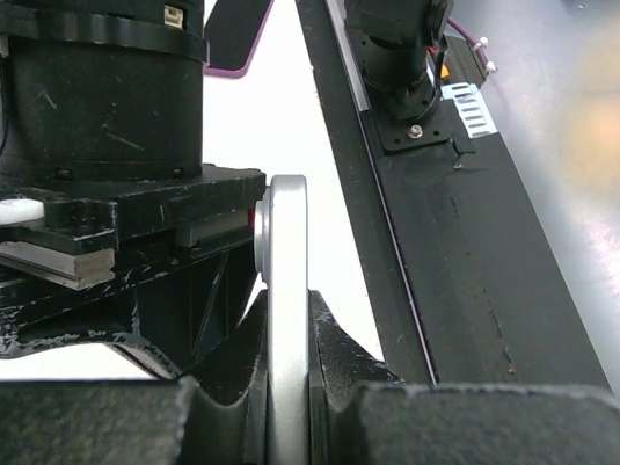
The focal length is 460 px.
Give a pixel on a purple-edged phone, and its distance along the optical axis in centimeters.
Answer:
[236, 27], 55.6 centimeters

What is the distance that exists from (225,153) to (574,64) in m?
0.389

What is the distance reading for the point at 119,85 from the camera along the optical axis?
0.348 feet

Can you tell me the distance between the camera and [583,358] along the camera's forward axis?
1.207 ft

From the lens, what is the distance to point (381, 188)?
0.453 metres

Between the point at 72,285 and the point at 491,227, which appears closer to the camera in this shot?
the point at 72,285

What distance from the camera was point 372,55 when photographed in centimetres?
45.7

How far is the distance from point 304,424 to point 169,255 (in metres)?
0.062

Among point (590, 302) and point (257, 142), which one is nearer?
point (590, 302)

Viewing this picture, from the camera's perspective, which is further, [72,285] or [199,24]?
[199,24]

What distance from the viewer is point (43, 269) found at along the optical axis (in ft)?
0.297

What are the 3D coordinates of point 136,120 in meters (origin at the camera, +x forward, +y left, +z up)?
(0.111, 0.043, 0.027)

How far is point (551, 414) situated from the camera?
3.2 centimetres

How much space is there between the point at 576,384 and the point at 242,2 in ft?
1.800

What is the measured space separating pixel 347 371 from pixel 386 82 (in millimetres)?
437

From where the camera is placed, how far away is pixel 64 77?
0.337ft

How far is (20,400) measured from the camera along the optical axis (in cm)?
3.2

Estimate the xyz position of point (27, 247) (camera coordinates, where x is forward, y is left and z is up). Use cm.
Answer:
(8.9, 5.7, -0.3)
